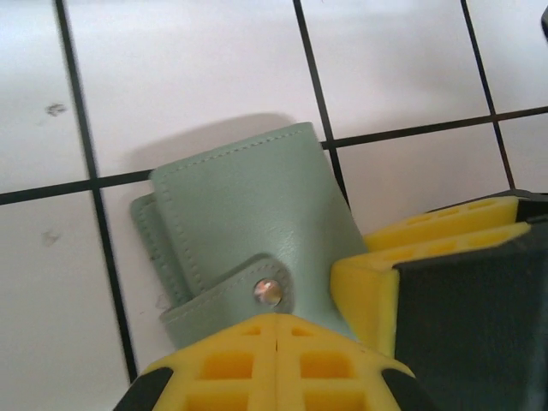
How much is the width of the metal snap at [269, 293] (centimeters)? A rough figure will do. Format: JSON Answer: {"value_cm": 1}
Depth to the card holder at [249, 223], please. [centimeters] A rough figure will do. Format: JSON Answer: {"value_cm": 13}
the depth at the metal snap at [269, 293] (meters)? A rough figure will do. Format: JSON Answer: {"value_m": 0.12}
